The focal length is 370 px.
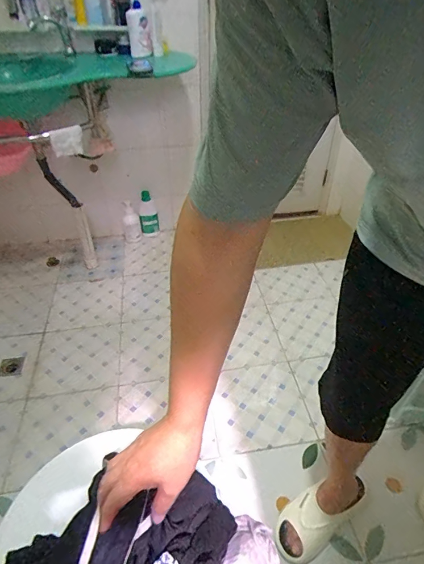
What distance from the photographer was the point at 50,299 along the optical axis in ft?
5.113

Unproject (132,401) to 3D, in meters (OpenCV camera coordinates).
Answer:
(-0.255, 0.384, 1.179)

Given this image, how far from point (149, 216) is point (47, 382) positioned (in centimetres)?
92.0

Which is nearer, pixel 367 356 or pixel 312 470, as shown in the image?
pixel 367 356

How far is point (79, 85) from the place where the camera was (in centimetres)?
127.1

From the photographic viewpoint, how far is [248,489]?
0.969 metres

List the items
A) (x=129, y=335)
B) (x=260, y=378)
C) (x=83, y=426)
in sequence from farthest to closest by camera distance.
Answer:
(x=129, y=335)
(x=260, y=378)
(x=83, y=426)

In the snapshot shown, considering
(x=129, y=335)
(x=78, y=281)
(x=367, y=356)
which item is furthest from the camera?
(x=78, y=281)

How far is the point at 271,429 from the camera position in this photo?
1102mm

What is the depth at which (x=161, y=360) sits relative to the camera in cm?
128.6

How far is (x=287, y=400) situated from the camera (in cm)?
117.6

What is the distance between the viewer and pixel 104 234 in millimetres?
1836

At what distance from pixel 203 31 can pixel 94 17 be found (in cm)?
41.1

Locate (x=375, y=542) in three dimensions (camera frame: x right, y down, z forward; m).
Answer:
(0.393, 0.627, 0.881)

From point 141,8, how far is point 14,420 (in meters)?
1.410

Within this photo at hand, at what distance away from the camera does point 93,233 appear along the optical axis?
179.7cm

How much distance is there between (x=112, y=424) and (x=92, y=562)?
0.736 metres

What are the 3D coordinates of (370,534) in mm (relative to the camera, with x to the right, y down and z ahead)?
(386, 614, 892)

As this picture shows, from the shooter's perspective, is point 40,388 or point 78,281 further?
point 78,281

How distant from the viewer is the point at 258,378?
1240mm

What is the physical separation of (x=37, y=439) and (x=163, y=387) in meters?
0.398

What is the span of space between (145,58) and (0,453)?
1.355m

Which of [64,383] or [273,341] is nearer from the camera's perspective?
[64,383]
